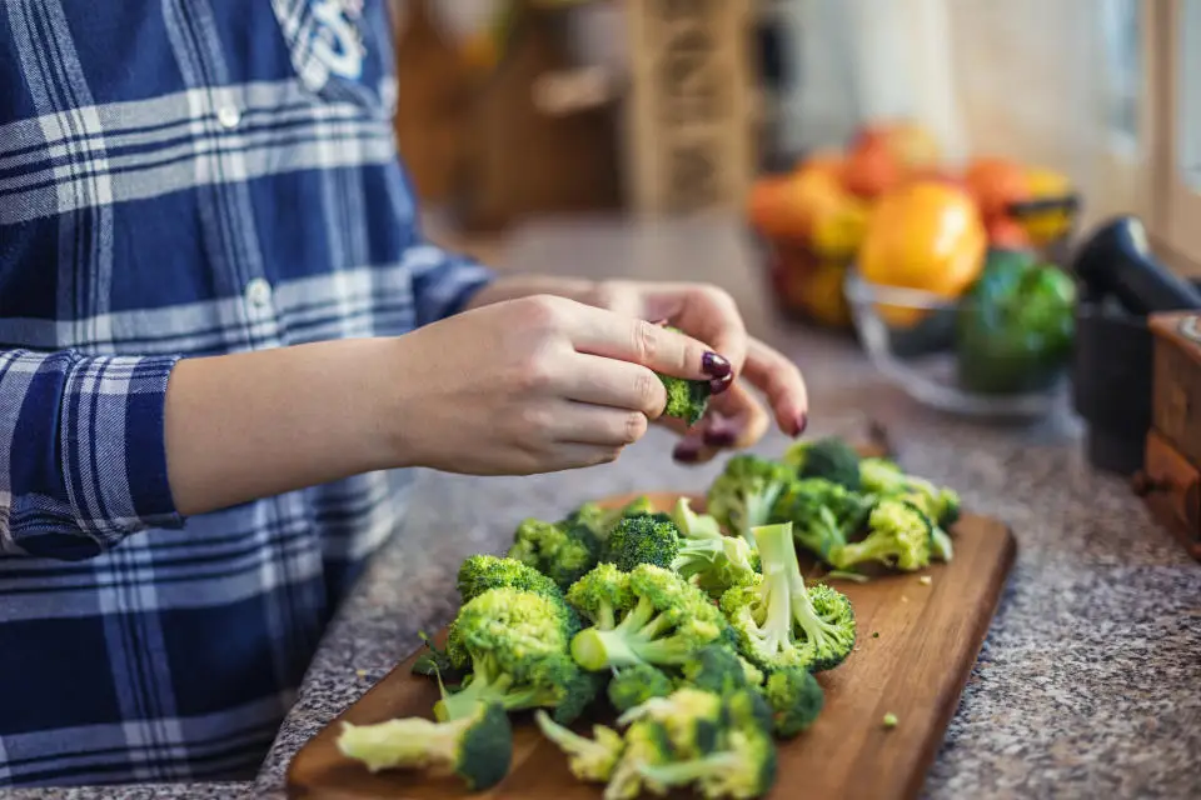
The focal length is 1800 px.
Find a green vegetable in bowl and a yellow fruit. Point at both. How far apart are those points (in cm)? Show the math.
Green vegetable in bowl: pixel (1015, 325), depth ~ 130.3 cm
Yellow fruit: pixel (923, 244), depth ~ 139.8 cm
Difference across the image ~ 8.3 cm
Depth difference = 139.8 - 130.3 = 9.5 cm
Total distance = sqrt(difference across the image**2 + depth difference**2) = sqrt(8.3**2 + 9.5**2) = 12.6 cm
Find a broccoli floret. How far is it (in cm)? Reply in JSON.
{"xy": [438, 745], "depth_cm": 85.4}
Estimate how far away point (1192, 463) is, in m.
1.05
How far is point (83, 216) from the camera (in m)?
1.04
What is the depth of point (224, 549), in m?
1.10
